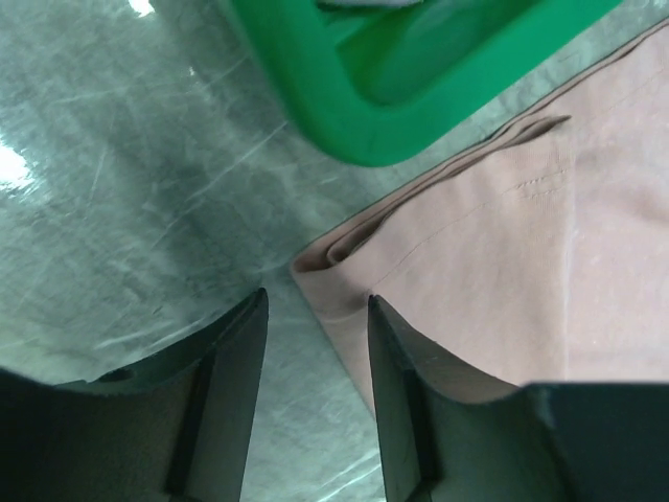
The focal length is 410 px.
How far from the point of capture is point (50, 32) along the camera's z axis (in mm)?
100

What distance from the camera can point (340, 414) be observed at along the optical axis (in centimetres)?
19.6

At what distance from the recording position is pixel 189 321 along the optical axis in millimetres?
144

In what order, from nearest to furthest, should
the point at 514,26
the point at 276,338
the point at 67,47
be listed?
the point at 514,26 → the point at 67,47 → the point at 276,338

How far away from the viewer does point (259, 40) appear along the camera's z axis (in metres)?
0.064

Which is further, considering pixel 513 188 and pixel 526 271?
pixel 526 271

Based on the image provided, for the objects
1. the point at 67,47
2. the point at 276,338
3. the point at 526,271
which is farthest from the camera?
the point at 526,271

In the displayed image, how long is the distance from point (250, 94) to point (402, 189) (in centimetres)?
6.7

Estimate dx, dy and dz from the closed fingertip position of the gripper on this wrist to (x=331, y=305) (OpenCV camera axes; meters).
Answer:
(0.005, 0.003, 0.016)

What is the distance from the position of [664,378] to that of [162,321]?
393mm

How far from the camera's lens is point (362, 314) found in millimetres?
174

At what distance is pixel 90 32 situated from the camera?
0.103 metres

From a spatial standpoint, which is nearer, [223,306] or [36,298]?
[36,298]

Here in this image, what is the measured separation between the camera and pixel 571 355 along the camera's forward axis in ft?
0.855

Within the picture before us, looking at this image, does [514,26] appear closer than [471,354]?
Yes

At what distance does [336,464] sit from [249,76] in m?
0.186

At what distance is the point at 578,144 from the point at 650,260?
123mm

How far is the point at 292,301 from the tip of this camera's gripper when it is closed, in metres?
0.014

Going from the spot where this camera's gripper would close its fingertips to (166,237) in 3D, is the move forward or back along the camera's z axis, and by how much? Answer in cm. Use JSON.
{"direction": "back", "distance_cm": 1.9}

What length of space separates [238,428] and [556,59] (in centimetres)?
18.0

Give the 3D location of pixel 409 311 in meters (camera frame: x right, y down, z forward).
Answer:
(0.034, 0.026, 0.182)

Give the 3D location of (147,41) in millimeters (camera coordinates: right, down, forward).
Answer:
(-50, -57, 108)

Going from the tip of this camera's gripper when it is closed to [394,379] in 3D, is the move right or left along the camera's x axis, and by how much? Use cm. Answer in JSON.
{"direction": "right", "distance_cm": 1.9}

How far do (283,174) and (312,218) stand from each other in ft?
0.064

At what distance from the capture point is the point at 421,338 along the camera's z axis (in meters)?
0.103

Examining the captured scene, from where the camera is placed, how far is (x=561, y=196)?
182 millimetres

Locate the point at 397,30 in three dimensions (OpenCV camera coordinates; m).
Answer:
(0.019, -0.066, 0.120)
